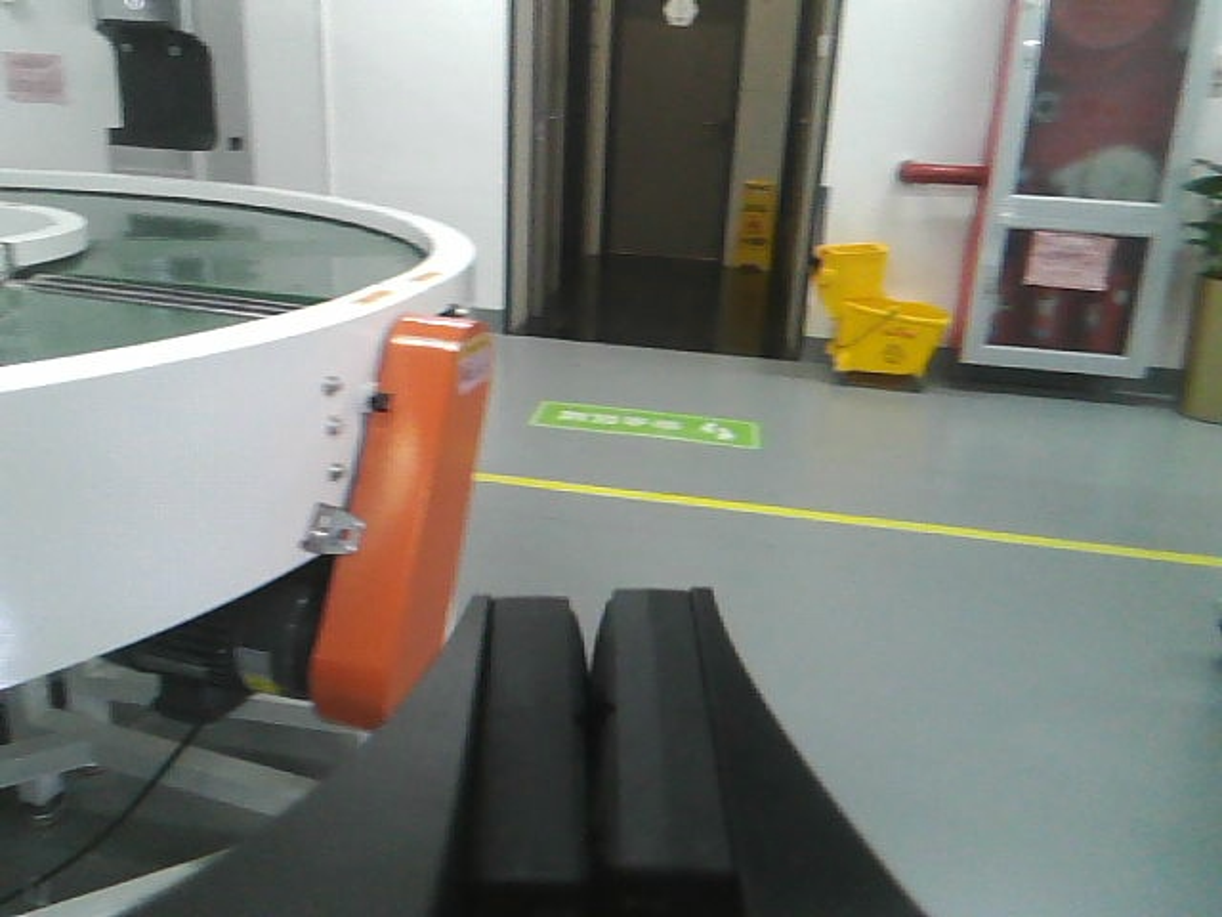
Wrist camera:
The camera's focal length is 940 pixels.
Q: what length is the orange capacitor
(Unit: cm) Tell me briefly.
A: About 40.6cm, I think.
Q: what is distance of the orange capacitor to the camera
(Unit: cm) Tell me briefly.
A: 89.9cm from the camera.
